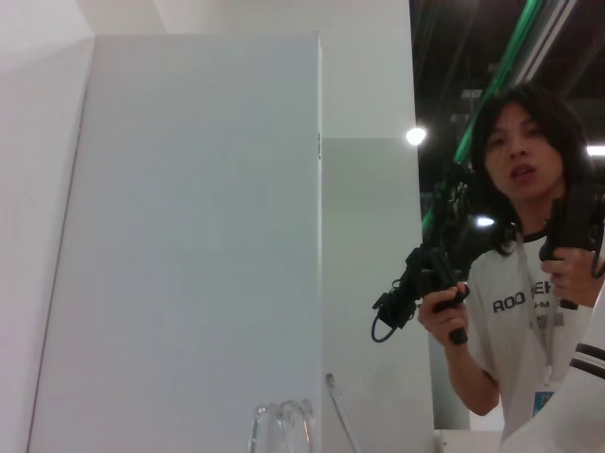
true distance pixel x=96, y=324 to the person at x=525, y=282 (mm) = 788
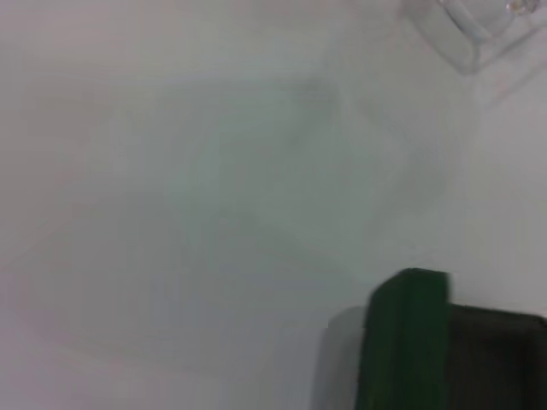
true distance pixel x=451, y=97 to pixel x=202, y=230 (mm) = 159
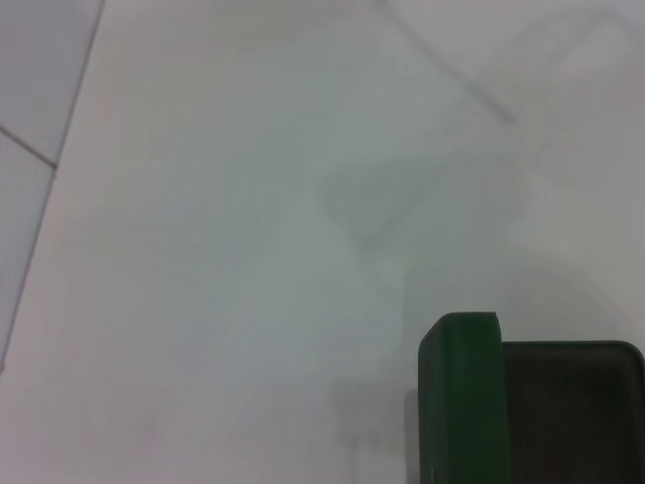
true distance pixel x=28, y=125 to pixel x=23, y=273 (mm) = 105
